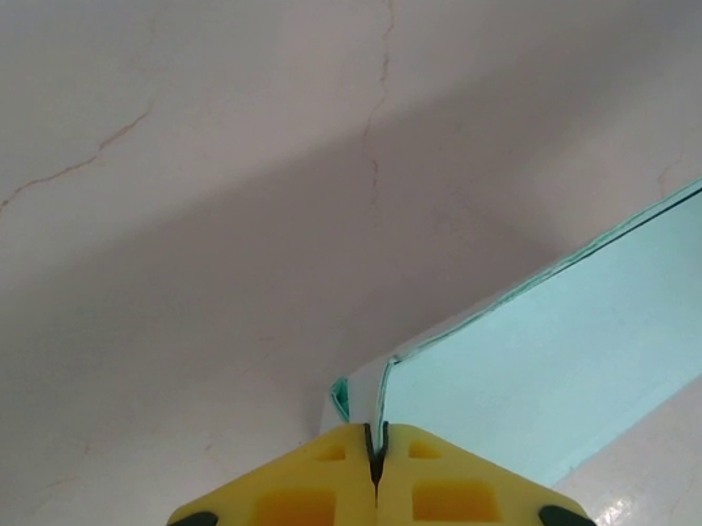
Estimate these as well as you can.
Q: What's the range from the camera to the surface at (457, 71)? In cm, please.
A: Around 27.8 cm
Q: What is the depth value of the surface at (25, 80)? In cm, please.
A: Around 23.1 cm
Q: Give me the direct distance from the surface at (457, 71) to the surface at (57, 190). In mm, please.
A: Around 204 mm
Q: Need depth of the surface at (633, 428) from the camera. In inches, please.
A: Around 9.0 in
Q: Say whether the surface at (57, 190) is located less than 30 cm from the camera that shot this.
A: Yes
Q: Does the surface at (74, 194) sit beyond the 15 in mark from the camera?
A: No
